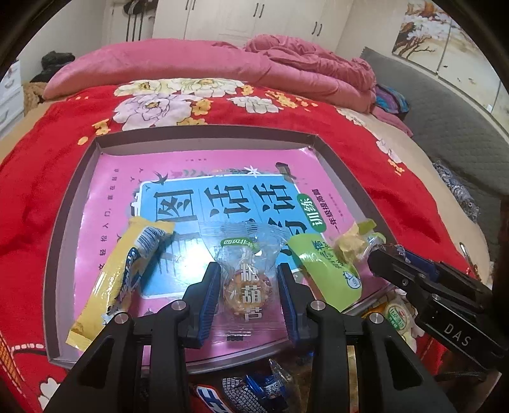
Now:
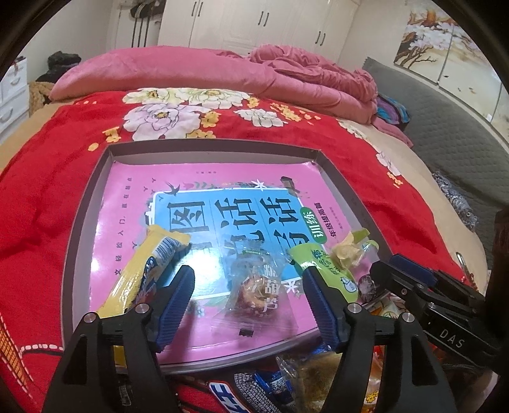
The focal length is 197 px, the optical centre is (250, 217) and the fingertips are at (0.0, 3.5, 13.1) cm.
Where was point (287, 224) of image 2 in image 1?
[283, 212]
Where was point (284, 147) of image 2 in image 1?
[279, 132]
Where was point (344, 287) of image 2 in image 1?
[347, 283]
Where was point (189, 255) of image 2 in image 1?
[174, 245]
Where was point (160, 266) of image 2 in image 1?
[144, 258]
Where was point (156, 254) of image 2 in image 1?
[139, 245]
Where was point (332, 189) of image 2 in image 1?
[331, 175]
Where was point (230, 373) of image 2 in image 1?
[218, 378]
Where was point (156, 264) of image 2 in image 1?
[139, 256]
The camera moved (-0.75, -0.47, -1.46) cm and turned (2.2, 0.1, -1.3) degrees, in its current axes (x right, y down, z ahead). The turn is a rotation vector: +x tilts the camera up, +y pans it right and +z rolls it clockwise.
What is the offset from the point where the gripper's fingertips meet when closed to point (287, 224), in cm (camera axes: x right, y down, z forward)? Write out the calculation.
Match in image 1: (283, 212)
Lens distortion: small
Without the rotation = (283, 212) rotated by (-2.2, -0.1, 1.3) degrees = (283, 220)
Parallax in x = 283 - 287 = -4 px, too small to triangulate
Estimated depth ≈ 20.5 cm
Right of the camera = (x - centre x) × depth / focal length = (287 - 250) × 20.5 / 197 = 3.9 cm
Down from the camera = (y - centre y) × depth / focal length = (224 - 217) × 20.5 / 197 = 0.7 cm
From the fingertips = (right, down, depth) - fingertips = (3.9, 0.7, 20.5) - (0.0, 3.5, 13.1) = (3.9, -2.8, 7.4) cm
Between the fingers? no
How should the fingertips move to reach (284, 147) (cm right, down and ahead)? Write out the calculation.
Match in image 1: (279, 132)
Lens distortion: small
Without the rotation = (279, 132) rotated by (-2.2, -0.1, 1.3) degrees = (280, 142)
Parallax in y = 142 - 147 = -5 px, too small to triangulate
Estimated depth ≈ 26.4 cm
Right of the camera ≈ 4.8 cm
Down from the camera ≈ -10.0 cm
From the fingertips = (right, down, depth) - fingertips = (4.8, -10.0, 26.4) - (0.0, 3.5, 13.1) = (4.8, -13.5, 13.3) cm
Between the fingers? no
